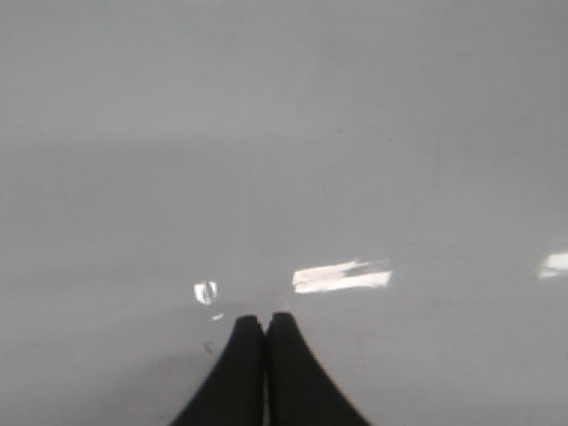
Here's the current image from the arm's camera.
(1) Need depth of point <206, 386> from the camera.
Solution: Roughly 3.3 inches.
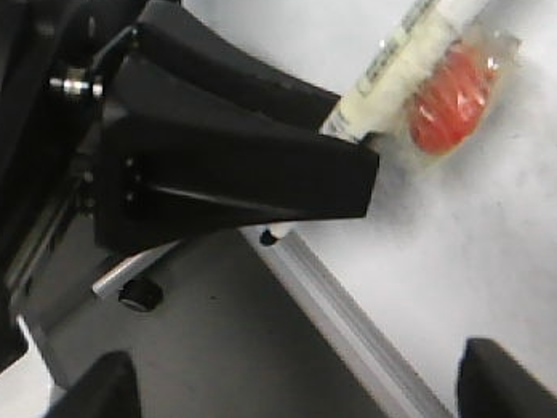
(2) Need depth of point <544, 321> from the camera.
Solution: Roughly 8.5 inches.
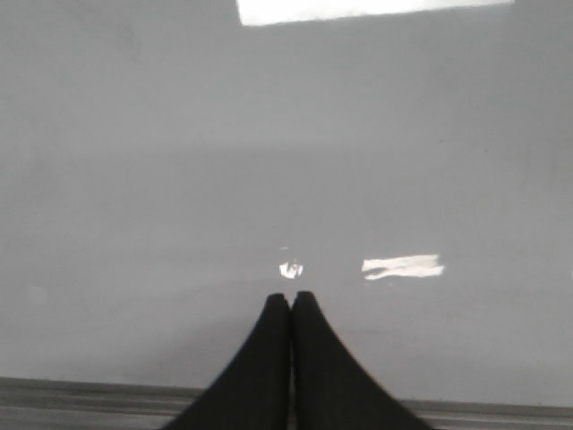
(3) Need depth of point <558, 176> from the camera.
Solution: Roughly 5.6 inches.
